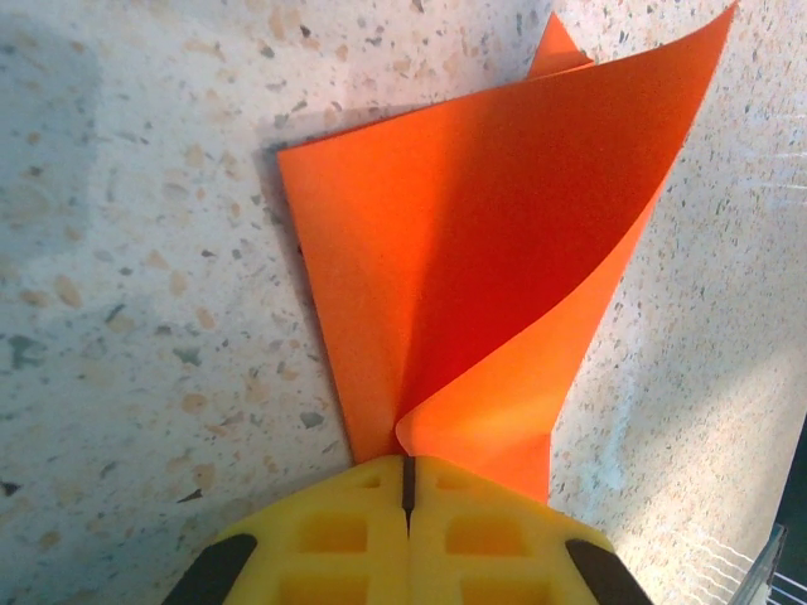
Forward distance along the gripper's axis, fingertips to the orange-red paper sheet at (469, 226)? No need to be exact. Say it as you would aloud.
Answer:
fifteen millimetres
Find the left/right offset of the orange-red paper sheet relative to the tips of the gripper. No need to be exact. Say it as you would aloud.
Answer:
ten millimetres to the right
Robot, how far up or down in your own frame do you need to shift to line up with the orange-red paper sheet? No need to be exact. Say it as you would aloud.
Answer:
forty-six millimetres up
